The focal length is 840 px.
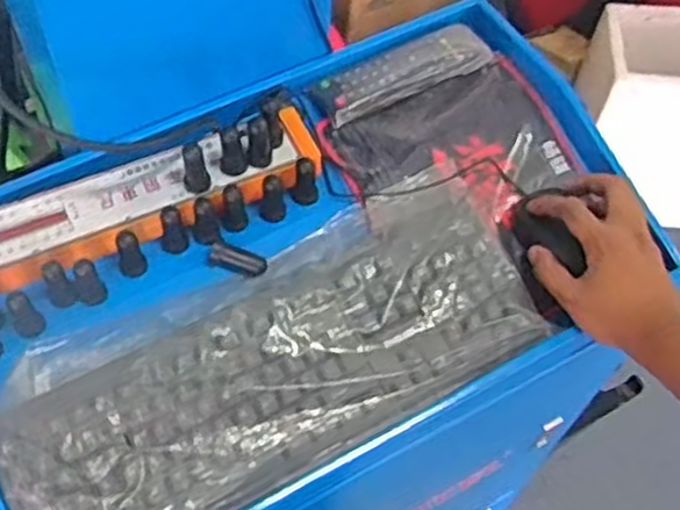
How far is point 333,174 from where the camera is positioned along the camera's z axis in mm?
747

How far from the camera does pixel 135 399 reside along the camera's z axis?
626 millimetres

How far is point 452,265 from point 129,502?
1.055ft

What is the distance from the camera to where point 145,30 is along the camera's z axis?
27.49 inches

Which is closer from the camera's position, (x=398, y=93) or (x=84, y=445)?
(x=84, y=445)

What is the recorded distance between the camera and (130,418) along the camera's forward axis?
61.9 cm

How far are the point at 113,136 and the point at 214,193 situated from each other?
117 mm

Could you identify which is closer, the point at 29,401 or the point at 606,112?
the point at 29,401

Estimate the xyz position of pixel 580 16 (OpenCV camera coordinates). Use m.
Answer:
(0.554, -0.549, 1.962)

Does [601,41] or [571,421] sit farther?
[601,41]

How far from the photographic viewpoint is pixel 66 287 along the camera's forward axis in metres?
0.663

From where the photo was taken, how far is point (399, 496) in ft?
4.834

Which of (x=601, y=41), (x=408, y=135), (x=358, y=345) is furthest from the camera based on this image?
(x=601, y=41)

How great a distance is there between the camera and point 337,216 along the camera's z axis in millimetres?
725

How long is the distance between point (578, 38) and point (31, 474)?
1588 mm

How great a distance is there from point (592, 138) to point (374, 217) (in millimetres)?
223

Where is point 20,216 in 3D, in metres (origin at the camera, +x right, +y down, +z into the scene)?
(-0.263, -0.032, 0.680)

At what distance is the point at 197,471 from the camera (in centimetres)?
62.1

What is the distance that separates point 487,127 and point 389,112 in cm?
9.3

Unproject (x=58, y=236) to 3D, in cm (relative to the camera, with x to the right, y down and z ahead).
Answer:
(-22.9, -1.5, 67.4)

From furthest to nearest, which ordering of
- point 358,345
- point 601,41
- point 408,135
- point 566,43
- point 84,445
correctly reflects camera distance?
point 566,43
point 601,41
point 408,135
point 358,345
point 84,445

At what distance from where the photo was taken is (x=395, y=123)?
799 millimetres

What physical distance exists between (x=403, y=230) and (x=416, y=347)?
3.98 inches
